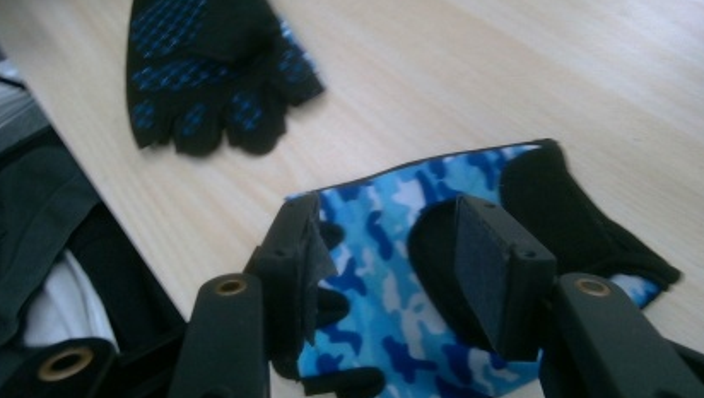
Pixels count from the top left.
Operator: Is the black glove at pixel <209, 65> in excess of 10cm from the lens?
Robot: yes
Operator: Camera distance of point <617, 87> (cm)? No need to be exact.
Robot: 16cm
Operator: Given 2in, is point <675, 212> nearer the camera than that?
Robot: no
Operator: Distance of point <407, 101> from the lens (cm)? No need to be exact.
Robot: 17cm
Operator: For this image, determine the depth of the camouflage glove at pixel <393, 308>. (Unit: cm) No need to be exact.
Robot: 13cm
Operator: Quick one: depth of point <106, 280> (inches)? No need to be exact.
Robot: 10in
